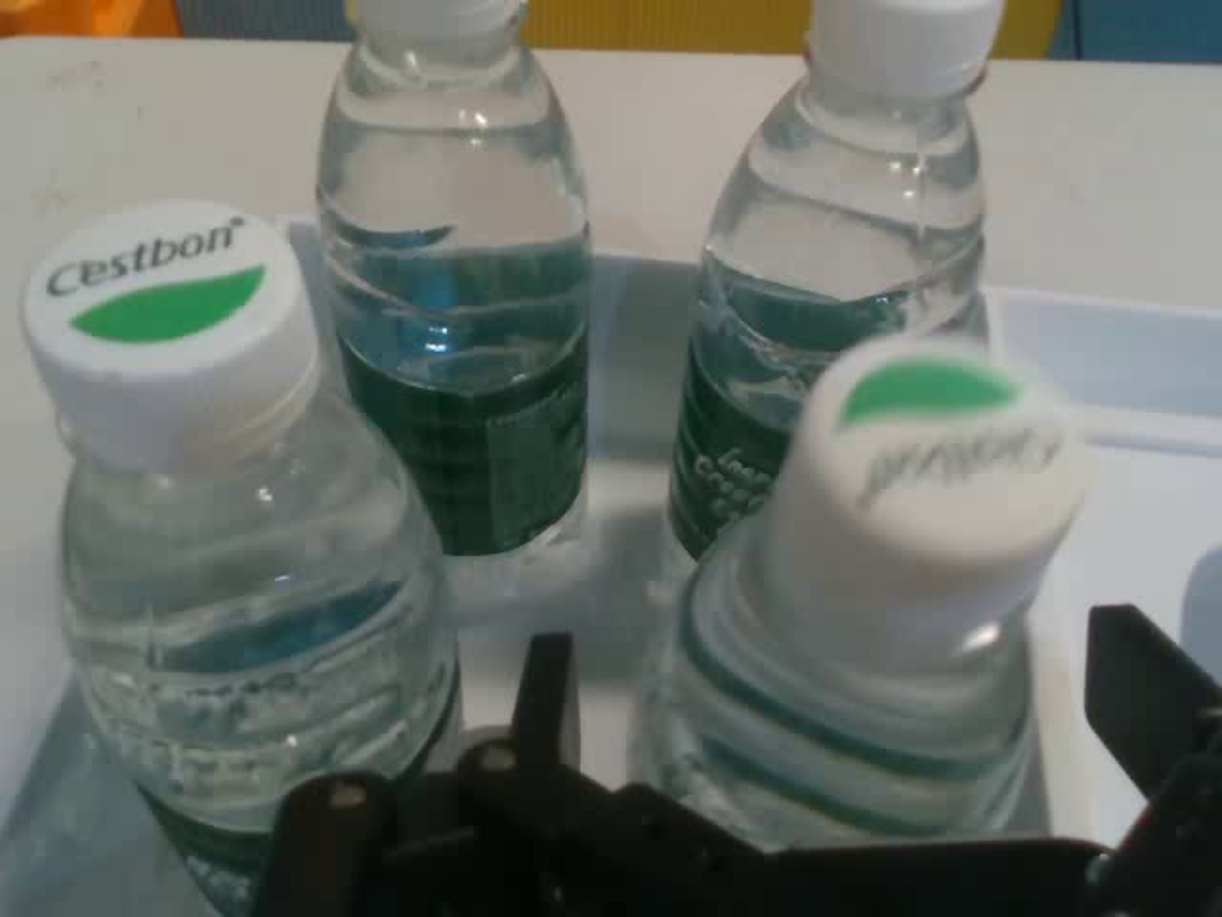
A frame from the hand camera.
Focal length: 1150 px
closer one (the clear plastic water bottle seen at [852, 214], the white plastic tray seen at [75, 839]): clear plastic water bottle
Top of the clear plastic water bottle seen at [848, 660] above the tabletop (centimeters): 17.6
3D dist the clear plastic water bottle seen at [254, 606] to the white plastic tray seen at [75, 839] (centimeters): 16.6
